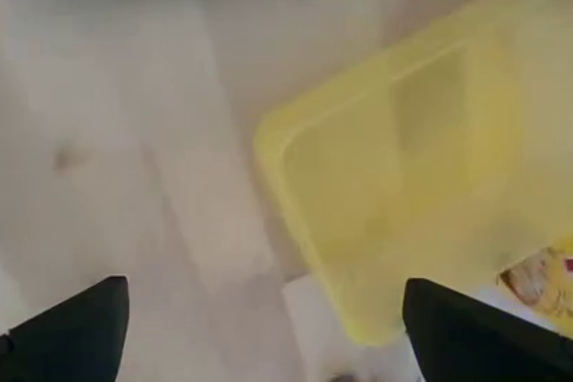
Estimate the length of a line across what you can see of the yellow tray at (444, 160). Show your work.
Physical size ≈ 13.4 cm
Edges: (425, 28), (544, 245)
Apparent size = √((544 - 425)² + (245 - 28)²) = 247 px
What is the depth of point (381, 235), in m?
0.29
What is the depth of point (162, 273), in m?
0.27
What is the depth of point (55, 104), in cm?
22.0
